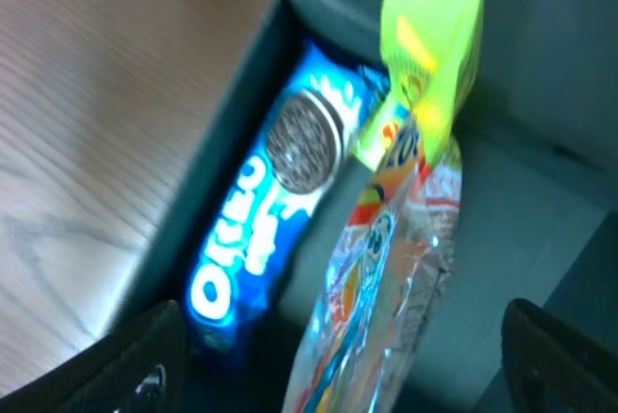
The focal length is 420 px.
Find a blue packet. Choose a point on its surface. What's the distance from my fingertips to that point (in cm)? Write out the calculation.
Where the fingertips would meet: at (337, 333), depth ≈ 9.5 cm
Blue packet: at (329, 99), depth ≈ 18.5 cm
Forward = object depth - fingertip depth = 18.5 - 9.5 = 9.0 cm
Right of the fingertips ≈ -0.4 cm
Down from the fingertips ≈ -7.0 cm
Total distance = sqrt(forward^2 + right^2 + down^2) = sqrt(9.0^2 + (-0.4)^2 + (-7.0)^2) = 11.4 cm
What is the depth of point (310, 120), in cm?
18.7
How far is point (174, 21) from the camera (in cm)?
22.7
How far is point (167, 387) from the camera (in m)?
0.088
